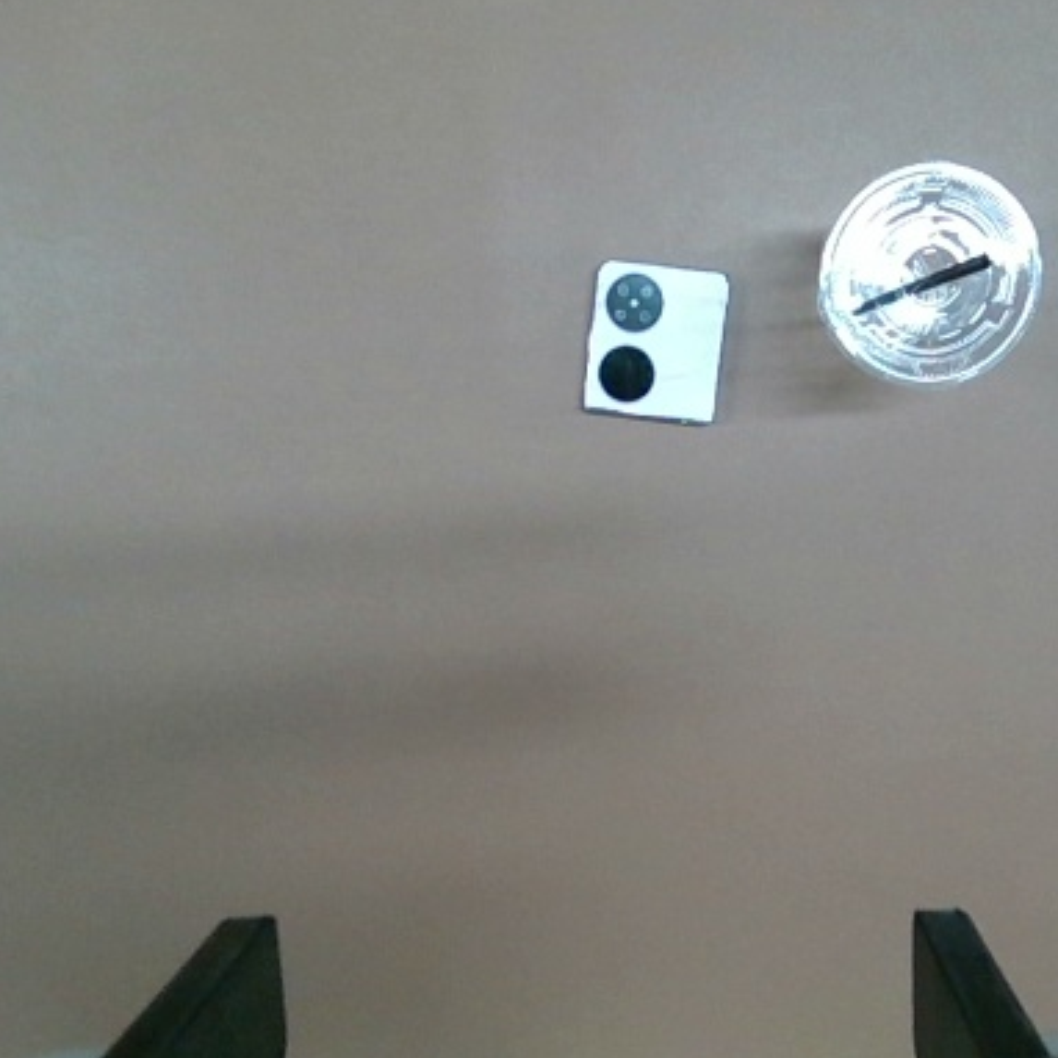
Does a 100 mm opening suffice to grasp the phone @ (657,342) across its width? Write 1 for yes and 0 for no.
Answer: 1
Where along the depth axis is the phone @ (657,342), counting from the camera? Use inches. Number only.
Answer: 23.9
